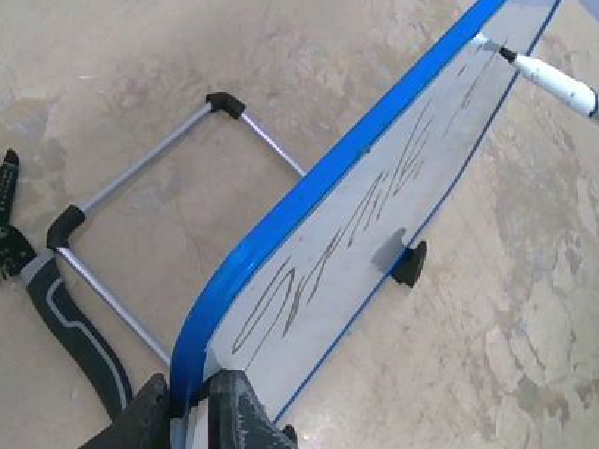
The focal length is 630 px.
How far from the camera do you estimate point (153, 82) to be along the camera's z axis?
385mm

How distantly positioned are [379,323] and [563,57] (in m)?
0.35

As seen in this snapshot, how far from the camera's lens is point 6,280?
29.5 cm

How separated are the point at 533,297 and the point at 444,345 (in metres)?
0.10

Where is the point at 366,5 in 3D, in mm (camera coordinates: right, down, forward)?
(49, -168, 508)

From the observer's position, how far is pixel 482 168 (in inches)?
19.51

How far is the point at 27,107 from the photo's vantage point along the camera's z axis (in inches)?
13.35

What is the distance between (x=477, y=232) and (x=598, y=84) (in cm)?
24.8

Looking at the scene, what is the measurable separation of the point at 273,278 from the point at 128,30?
0.31m

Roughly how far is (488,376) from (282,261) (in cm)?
32.7

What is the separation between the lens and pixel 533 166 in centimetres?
52.6

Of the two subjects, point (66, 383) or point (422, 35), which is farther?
point (422, 35)

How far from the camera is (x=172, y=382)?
0.12 m

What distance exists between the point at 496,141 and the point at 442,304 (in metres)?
0.16

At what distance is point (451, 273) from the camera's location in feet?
1.44

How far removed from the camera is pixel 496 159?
50.8 cm

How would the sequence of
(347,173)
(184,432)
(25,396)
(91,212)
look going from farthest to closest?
(91,212), (25,396), (347,173), (184,432)

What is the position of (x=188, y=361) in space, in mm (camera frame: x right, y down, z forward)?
(-21, 26, 117)

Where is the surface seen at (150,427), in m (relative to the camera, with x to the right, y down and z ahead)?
(-0.024, 0.033, 0.099)

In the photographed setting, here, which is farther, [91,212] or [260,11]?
[260,11]

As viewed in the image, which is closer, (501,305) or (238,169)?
(238,169)

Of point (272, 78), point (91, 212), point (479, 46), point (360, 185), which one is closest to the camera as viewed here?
point (360, 185)

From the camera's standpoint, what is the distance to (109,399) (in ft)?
0.94
